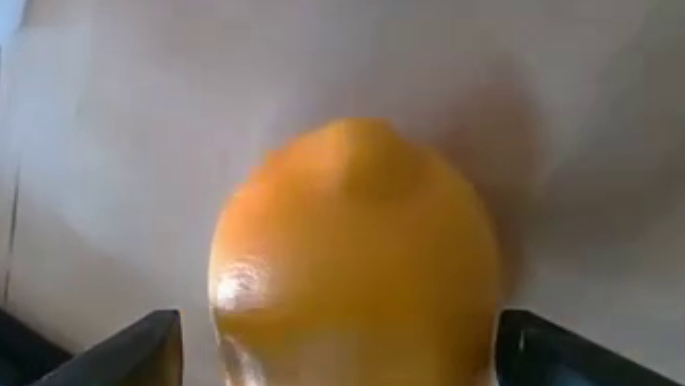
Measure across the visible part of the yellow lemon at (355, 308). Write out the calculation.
Physical size ≈ 4.5 cm
Edge pixels: (210, 288), (492, 327)
Apparent size = √((492 − 210)² + (327 − 288)²) = 285 px
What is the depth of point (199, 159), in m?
0.14
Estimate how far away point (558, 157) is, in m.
0.11
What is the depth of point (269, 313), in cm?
9.8
